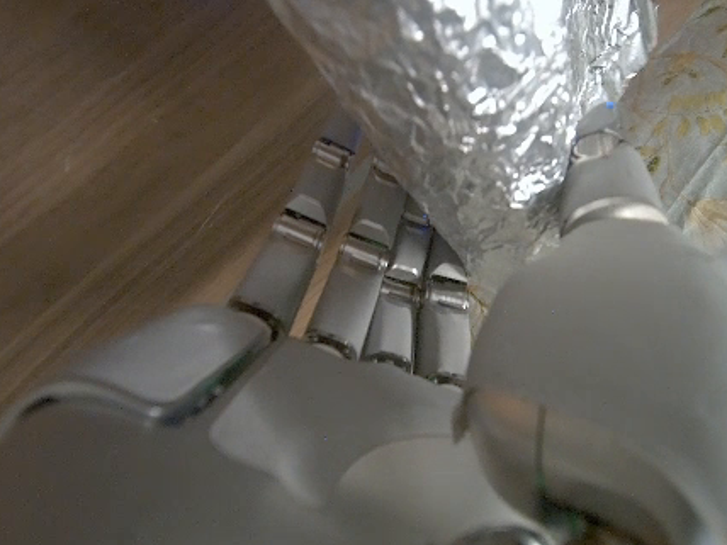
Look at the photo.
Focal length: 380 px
Operator: How far is point column 12, row 218 from point column 116, row 267, in mm? Leave out the unit.
Robot: 49
Operator: How far is point column 724, row 194 from point column 722, row 245, in mm? Leave out the unit.
Robot: 63
Operator: How far is point column 712, row 50 from point column 281, row 197, in mm? Leave out the unit.
Robot: 634
